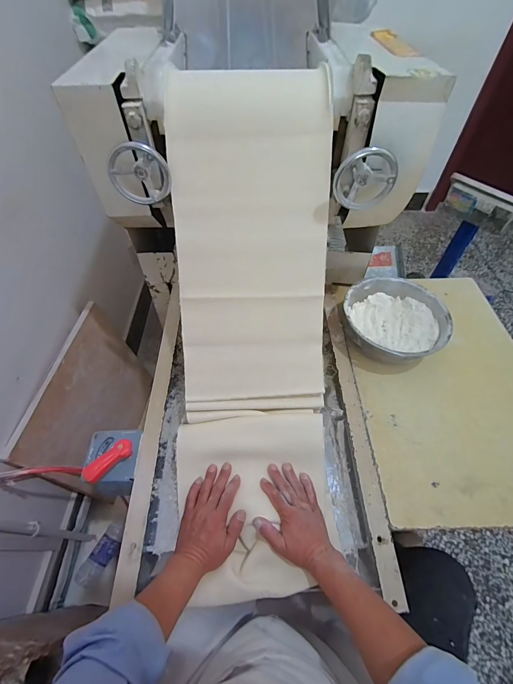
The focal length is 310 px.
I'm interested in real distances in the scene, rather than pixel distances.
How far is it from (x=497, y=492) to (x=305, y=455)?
0.335 meters

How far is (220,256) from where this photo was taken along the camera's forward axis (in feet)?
1.914

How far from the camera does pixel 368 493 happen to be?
0.524 meters

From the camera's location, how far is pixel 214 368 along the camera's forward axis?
612mm

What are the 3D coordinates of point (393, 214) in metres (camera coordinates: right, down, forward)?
(0.260, -0.242, 0.589)

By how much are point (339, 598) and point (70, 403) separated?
2.550 feet

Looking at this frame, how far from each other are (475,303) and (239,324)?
59.5 centimetres

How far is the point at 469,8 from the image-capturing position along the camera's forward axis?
1.514m

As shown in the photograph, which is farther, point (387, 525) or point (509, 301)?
point (509, 301)

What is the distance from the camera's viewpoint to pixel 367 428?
0.593 meters

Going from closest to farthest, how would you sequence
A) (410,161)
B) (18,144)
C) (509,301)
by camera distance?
(410,161)
(18,144)
(509,301)

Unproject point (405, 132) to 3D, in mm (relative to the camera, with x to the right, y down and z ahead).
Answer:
(226, -318, 472)

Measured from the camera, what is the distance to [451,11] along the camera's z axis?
156.5 cm

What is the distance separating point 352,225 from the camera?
0.620 m

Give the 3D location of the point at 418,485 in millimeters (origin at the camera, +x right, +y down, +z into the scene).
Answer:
(284, 250, 543)

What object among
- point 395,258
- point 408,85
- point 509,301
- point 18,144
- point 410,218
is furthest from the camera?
point 410,218

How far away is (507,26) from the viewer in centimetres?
144.1

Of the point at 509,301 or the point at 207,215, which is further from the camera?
the point at 509,301

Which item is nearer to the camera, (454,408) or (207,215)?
(207,215)

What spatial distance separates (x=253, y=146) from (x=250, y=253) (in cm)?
17.6

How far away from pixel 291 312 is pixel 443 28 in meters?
2.088

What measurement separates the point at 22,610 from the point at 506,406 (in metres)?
1.144

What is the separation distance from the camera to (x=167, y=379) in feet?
2.138
